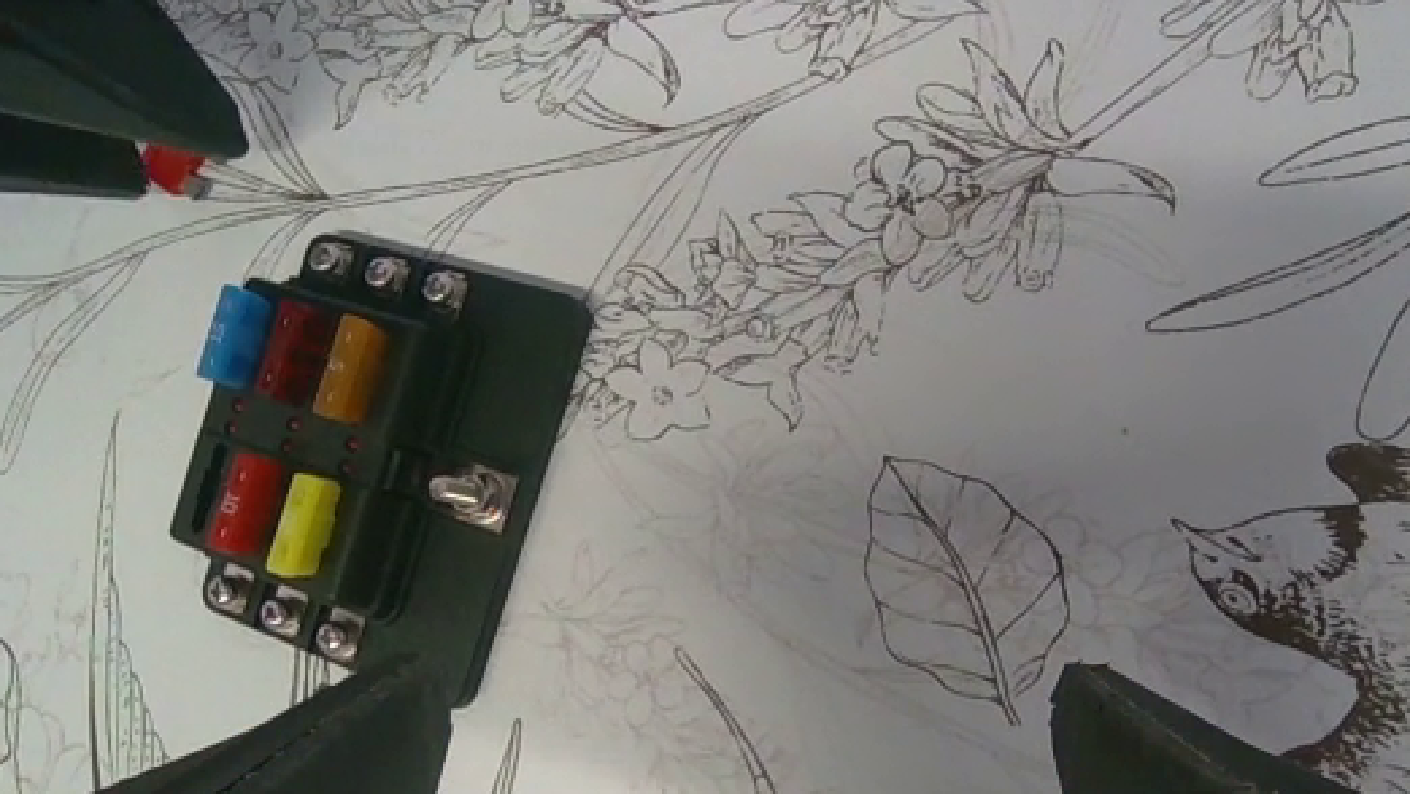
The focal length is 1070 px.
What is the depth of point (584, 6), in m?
0.217
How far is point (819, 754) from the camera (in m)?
0.190
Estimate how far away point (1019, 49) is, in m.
0.188
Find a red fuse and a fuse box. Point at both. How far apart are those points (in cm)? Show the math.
Red fuse: at (249, 503), depth ≈ 20.0 cm
Fuse box: at (382, 428), depth ≈ 19.9 cm
Difference across the image ≈ 2.9 cm
Depth difference = 20.0 − 19.9 = 0.1 cm
Straight-line distance = √(difference across the image² + depth difference²) = √(2.9² + 0.1²) = 2.9 cm
